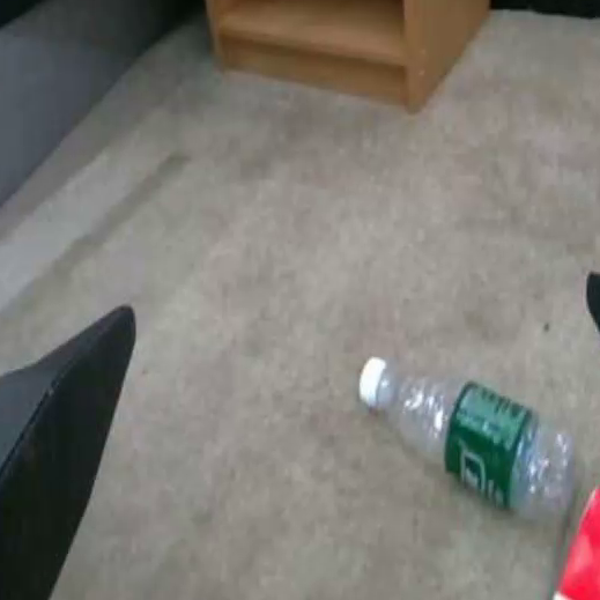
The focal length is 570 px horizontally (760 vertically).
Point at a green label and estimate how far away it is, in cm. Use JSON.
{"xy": [489, 423], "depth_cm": 42.5}
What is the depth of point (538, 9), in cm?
99.0
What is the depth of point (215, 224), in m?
0.74
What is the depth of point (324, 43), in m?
0.89
